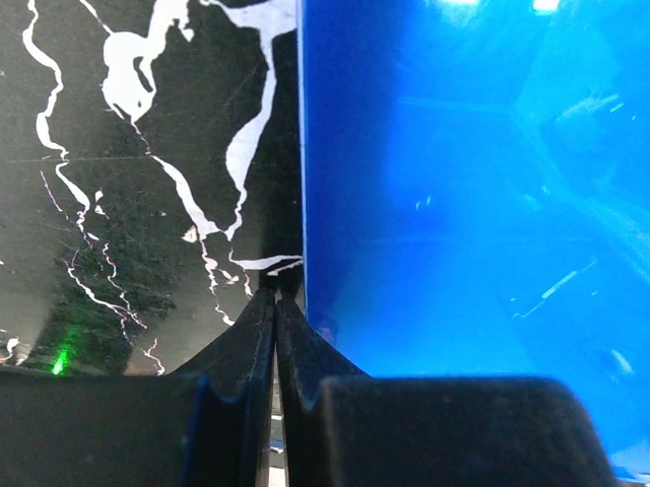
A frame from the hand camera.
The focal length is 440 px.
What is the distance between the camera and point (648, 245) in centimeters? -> ~11.6 cm.
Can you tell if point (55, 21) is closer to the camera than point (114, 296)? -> Yes.
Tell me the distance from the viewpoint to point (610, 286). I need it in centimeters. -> ~12.9 cm.
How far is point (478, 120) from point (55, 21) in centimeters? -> ~8.5 cm.
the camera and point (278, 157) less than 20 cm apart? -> Yes.
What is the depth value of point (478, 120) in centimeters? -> ~9.2 cm.
